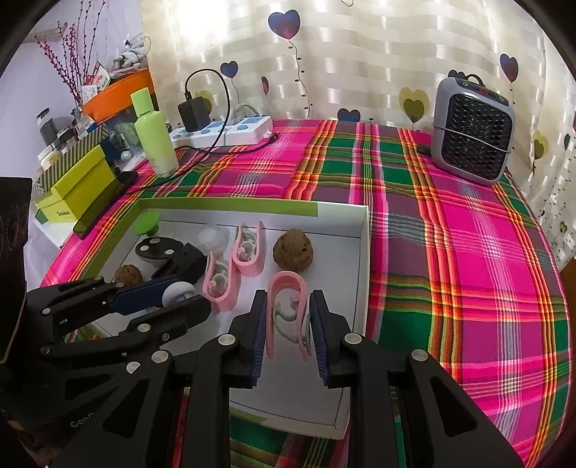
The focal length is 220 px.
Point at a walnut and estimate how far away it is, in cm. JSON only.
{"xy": [292, 252], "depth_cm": 14.9}
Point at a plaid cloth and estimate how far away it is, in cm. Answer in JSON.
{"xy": [464, 282], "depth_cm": 13.4}
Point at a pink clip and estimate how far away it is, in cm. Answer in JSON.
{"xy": [284, 280], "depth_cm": 12.2}
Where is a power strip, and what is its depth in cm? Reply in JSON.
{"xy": [251, 130], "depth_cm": 31.6}
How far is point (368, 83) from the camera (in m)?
0.32
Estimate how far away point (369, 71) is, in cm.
30.0
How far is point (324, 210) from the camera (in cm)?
16.2
